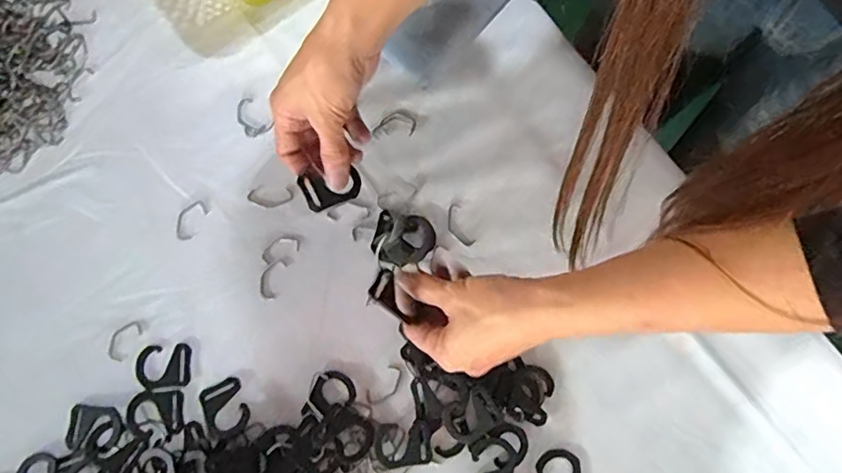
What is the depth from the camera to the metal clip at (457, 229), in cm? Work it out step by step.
Opposite edges: (450, 204), (468, 247)
Real size parallel to the image plane: about 4.0 cm
Size in the image = sqrt((468 - 450)^2 + (247 - 204)^2) = 47 px
Focal length: about 550 px
Distance = focal length * real size / size in the image = 550 * 4.0 / 47 = 46.8 cm
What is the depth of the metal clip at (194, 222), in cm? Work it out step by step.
Opposite edges: (201, 200), (180, 240)
Real size parallel to the image plane: about 3.9 cm
Size in the image = sqrt((201 - 180)^2 + (240 - 200)^2) = 45 px
Distance = focal length * real size / size in the image = 550 * 3.9 / 45 = 47.7 cm
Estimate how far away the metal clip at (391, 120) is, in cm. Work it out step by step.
Opposite edges: (372, 129), (416, 128)
Real size parallel to the image plane: about 3.9 cm
Size in the image = sqrt((416 - 372)^2 + (129 - 128)^2) = 44 px
Distance = focal length * real size / size in the image = 550 * 3.9 / 44 = 48.8 cm
